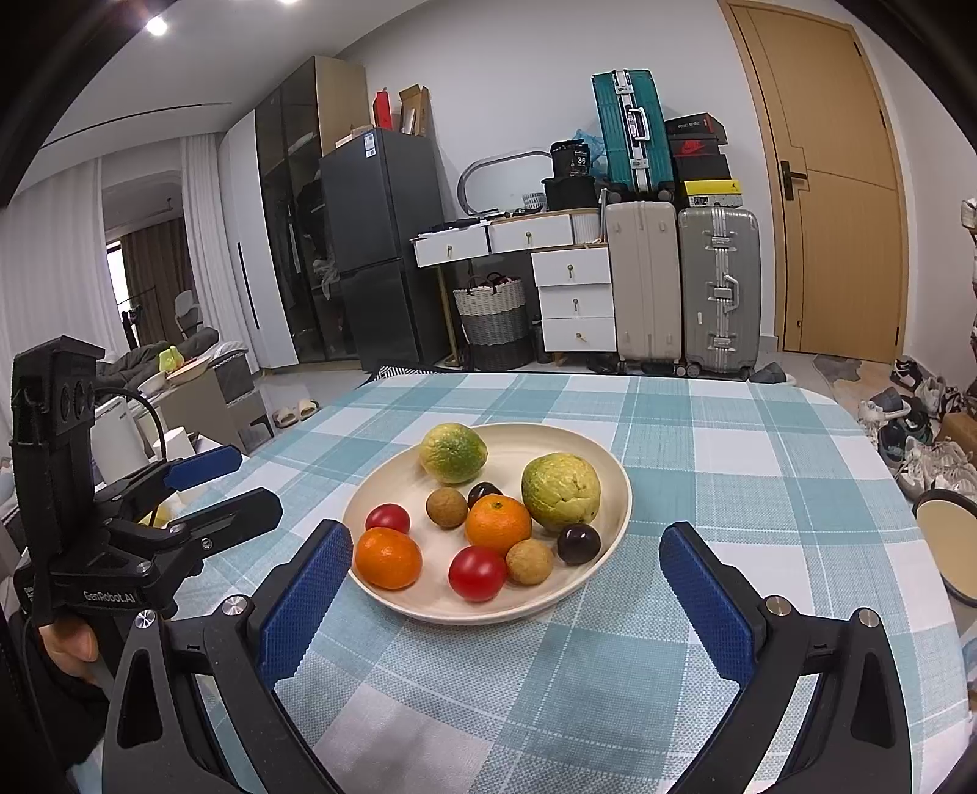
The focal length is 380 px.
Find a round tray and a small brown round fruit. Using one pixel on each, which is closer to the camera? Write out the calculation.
Round tray: at (402, 484), depth ≈ 30.9 cm
Small brown round fruit: at (446, 506), depth ≈ 25.6 cm
Comparison: 25.6 < 30.9
Closer: small brown round fruit
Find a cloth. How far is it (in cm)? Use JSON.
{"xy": [598, 693], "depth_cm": 14.3}
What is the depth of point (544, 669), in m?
0.161
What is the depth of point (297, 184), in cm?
200.8
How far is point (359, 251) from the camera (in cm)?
189.1
